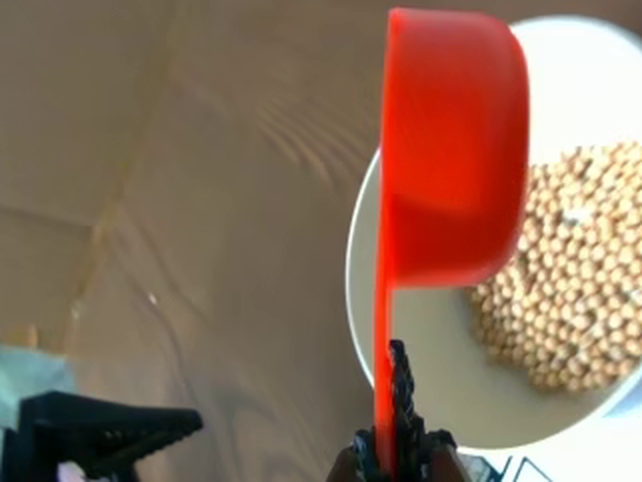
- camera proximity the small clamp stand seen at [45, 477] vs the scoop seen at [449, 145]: the scoop
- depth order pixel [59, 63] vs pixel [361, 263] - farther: pixel [59, 63]
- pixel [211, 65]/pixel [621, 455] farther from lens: pixel [211, 65]
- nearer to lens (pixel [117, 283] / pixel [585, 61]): pixel [585, 61]
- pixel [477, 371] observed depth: 29.8 centimetres
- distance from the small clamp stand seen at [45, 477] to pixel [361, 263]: 18.8 centimetres
